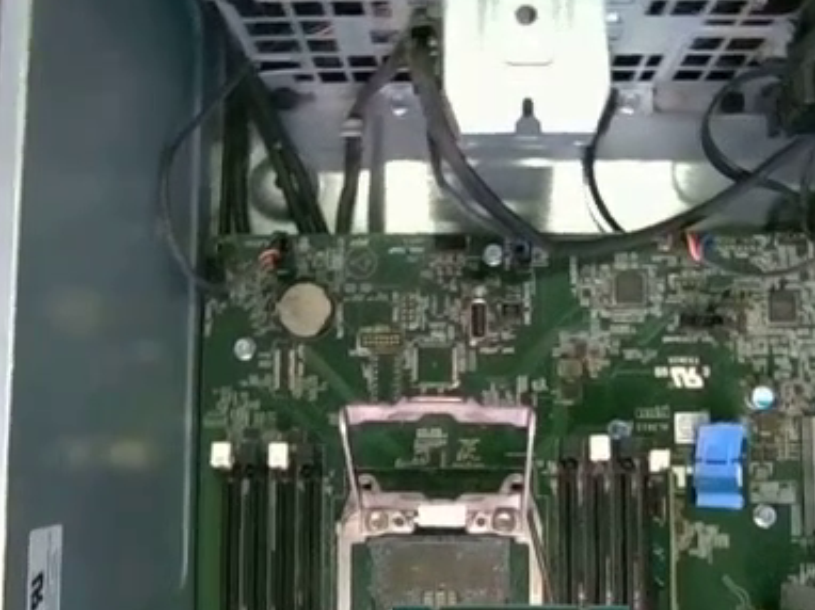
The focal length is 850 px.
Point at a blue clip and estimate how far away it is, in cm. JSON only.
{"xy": [720, 448], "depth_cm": 31.1}
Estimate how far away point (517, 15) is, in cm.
24.8
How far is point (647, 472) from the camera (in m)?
0.31
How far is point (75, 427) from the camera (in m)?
0.22
